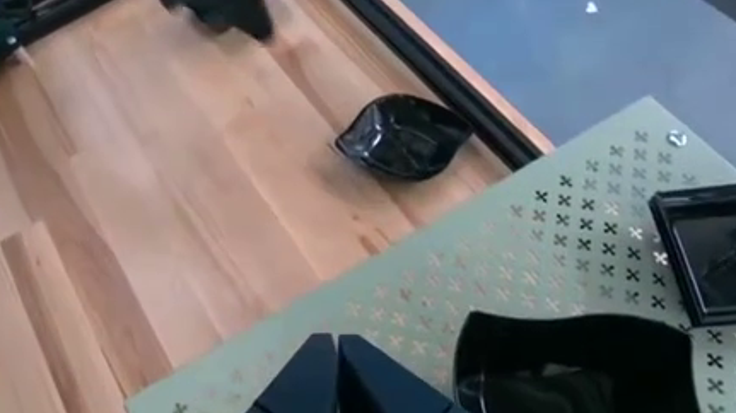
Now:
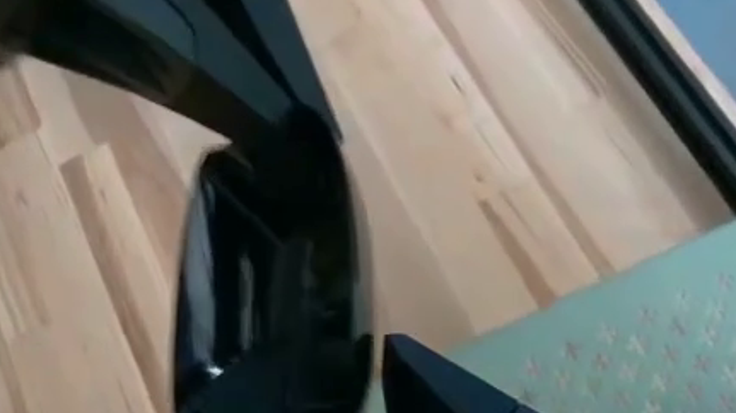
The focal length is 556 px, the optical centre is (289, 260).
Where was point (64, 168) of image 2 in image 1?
[4, 244]
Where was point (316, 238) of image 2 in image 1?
moved
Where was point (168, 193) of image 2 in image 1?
[95, 258]
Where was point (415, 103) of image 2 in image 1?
[300, 164]
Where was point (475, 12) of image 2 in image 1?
[342, 94]
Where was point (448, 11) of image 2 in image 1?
[321, 95]
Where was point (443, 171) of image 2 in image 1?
[325, 214]
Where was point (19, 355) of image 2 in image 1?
out of view
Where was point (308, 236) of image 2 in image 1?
moved
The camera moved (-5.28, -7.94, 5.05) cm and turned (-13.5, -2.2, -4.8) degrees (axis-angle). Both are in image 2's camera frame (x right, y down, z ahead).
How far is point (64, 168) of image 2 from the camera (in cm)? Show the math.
Match in image 1: (4, 244)
Lens distortion: small
Without the rotation = (4, 244) rotated by (13.5, 2.2, 4.8) degrees = (28, 87)
Parallax in y = 87 - 168 = -81 px
Pixels from centre = 87 - 260 = -173 px
Depth = (focal length * move down - pixels from centre * move ahead) / parallax = (556 * (-7.94) - (-173) * 5.05) / (-81) = (-4414.64 - (-873.65)) / (-81) = -3540.99 / (-81) = 43.7 cm
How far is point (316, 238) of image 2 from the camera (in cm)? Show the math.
Match in image 1: it moved, so can't triangulate
Depth ~ 11.8 cm
